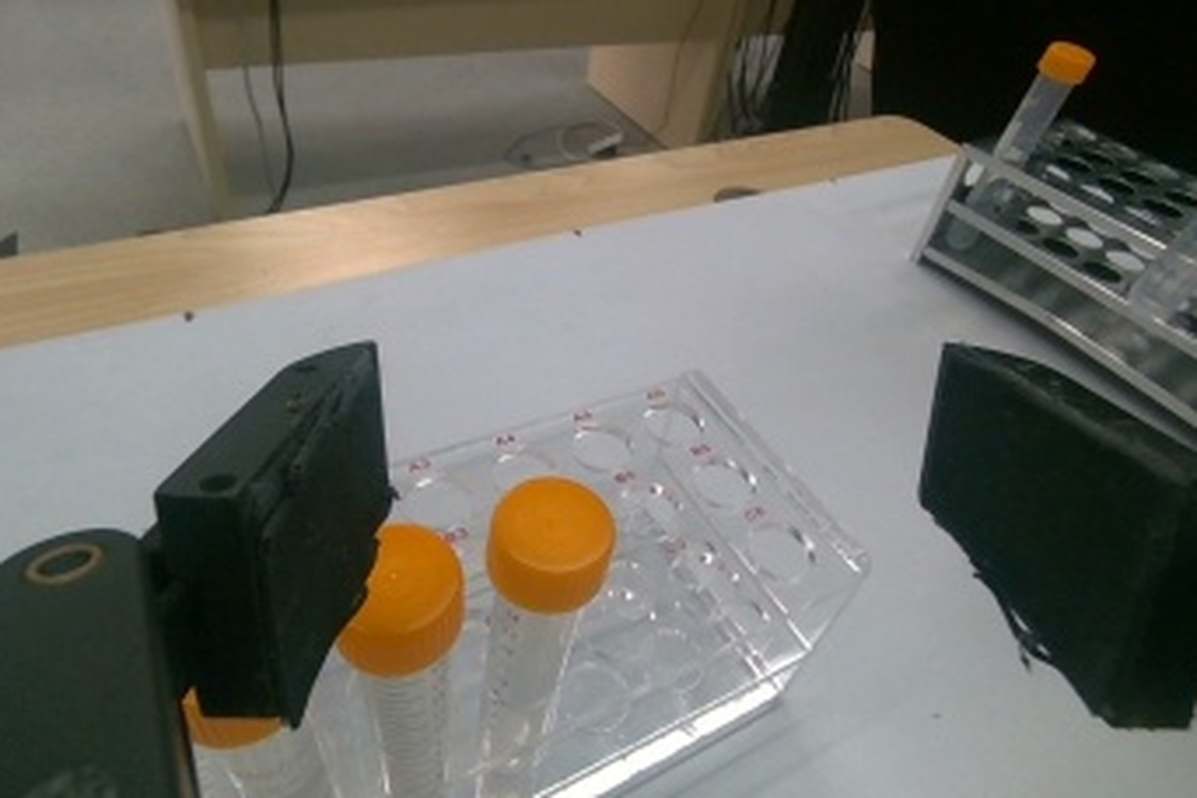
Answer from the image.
What gripper opening do I need for the orange cap @ x=547, y=551? Tell me briefly.
The orange cap @ x=547, y=551 has a width of 2.0 cm.
